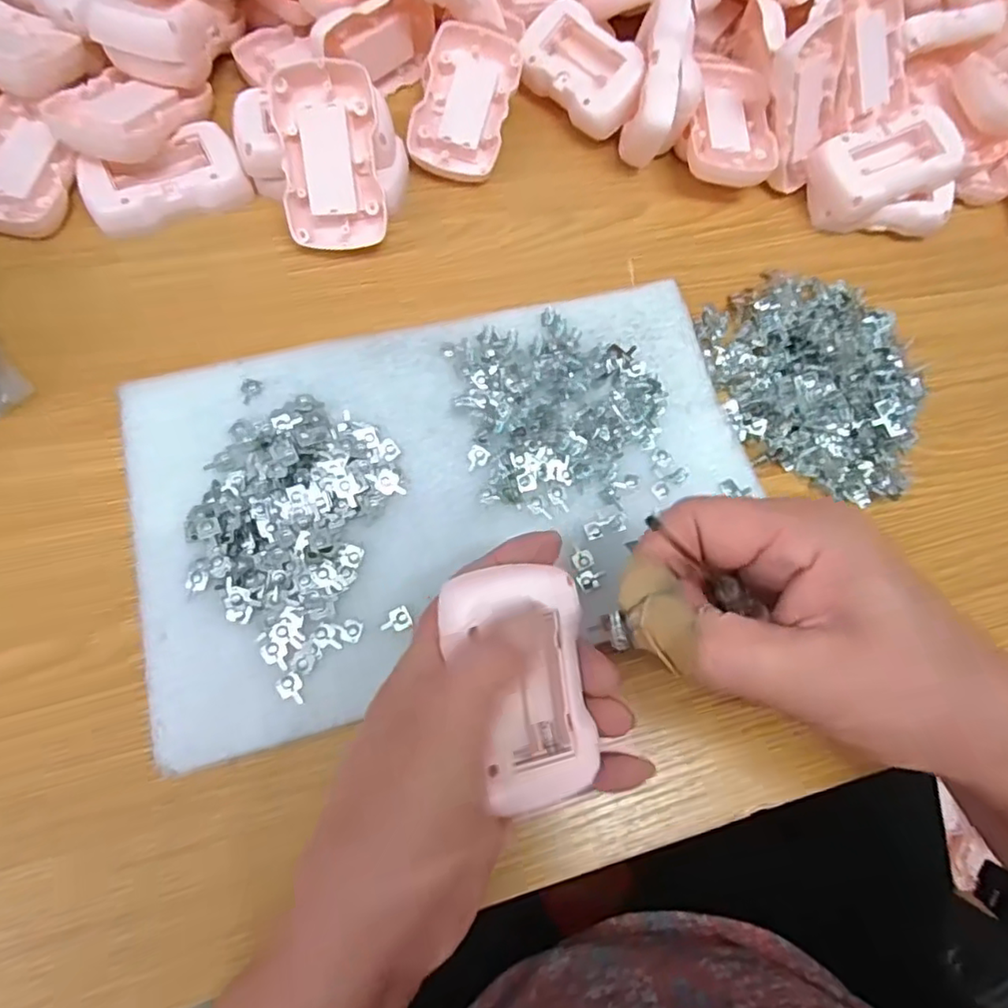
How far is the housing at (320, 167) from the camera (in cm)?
33.5
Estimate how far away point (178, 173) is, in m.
0.332
